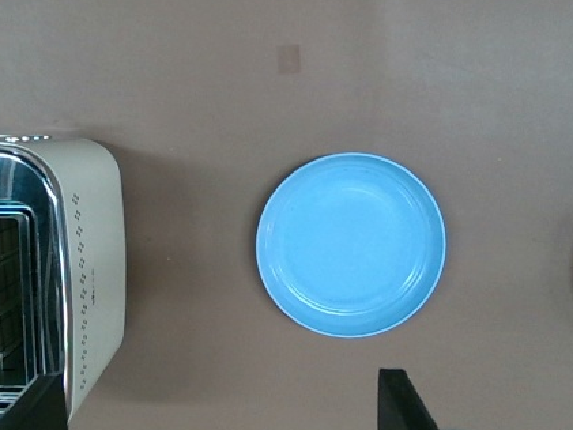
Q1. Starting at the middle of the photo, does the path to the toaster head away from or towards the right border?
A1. away from

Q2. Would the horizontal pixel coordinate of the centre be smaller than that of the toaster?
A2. no

